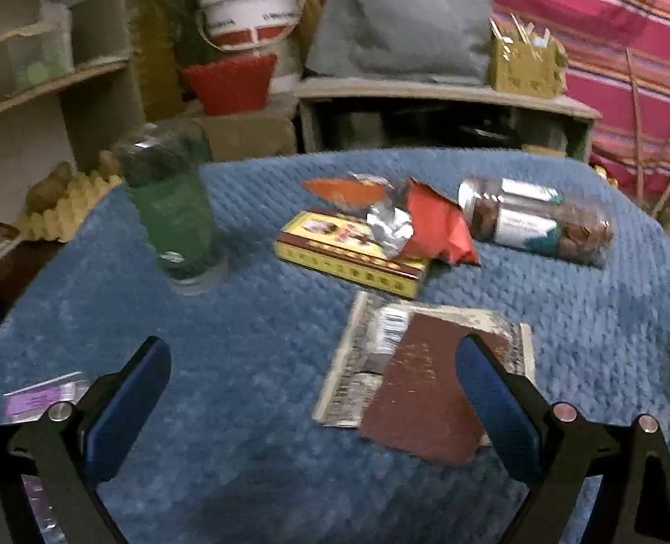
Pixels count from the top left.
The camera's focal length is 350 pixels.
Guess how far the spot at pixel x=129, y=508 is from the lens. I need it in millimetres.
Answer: around 126mm
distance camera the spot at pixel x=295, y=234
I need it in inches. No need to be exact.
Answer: around 11in
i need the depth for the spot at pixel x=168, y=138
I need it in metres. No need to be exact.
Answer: around 0.19m
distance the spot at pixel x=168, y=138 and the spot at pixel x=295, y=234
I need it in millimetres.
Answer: around 129mm
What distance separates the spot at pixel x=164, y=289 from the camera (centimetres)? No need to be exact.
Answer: around 26cm
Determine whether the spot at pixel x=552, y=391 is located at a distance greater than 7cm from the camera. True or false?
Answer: true
